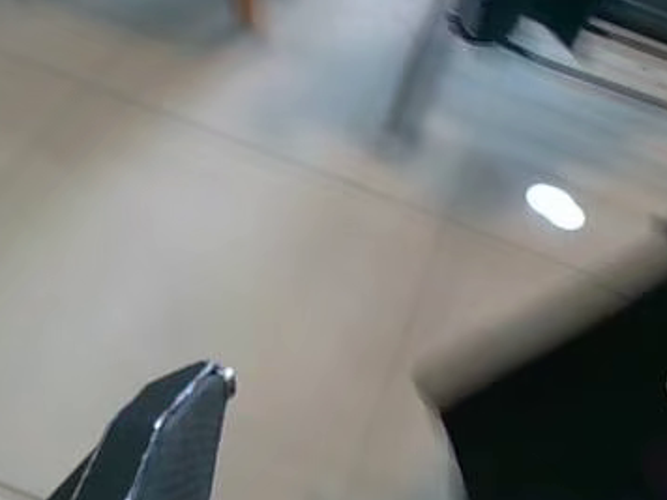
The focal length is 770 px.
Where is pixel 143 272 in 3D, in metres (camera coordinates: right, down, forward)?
(-0.222, 0.027, 0.918)

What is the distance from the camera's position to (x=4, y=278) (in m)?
0.891

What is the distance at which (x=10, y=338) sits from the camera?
858mm

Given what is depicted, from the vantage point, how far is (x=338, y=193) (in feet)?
3.375

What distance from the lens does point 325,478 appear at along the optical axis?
821 mm

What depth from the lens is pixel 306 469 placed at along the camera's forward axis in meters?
0.823

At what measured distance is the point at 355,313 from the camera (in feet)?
3.040

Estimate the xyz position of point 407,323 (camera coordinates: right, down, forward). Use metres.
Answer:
(0.092, 0.090, 0.929)

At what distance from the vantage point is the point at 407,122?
1.128 m

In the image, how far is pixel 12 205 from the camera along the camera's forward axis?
3.082 ft

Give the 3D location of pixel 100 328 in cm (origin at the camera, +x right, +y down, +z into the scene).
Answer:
(-25.9, 8.9, 87.2)

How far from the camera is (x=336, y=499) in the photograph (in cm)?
81.1
